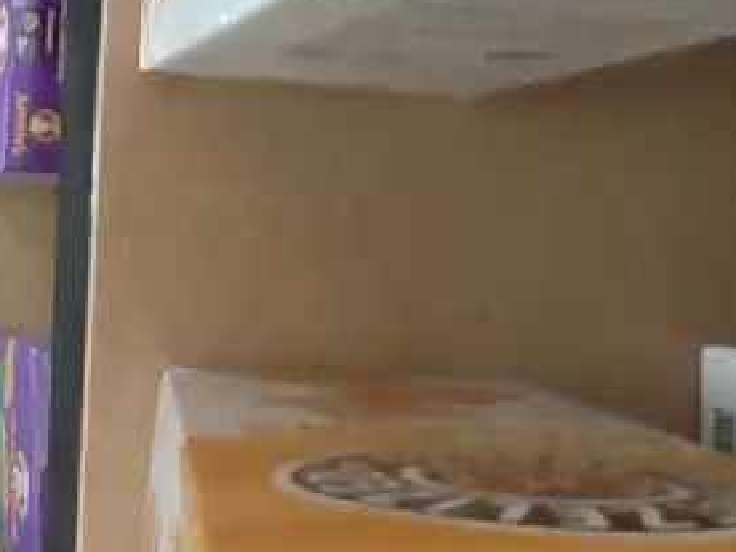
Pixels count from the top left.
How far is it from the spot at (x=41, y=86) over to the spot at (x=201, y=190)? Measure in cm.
Around 45.5 cm, point to point.

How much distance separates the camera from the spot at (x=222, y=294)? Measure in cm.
Somewhere near 33.9 cm.

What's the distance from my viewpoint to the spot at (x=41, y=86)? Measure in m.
About 0.768 m from the camera.

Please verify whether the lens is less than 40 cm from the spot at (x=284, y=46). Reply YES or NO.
YES.

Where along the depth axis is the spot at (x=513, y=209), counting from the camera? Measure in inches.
Its depth is about 14.0 in.

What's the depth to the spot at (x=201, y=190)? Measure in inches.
The camera is 13.2 in from the spot at (x=201, y=190).

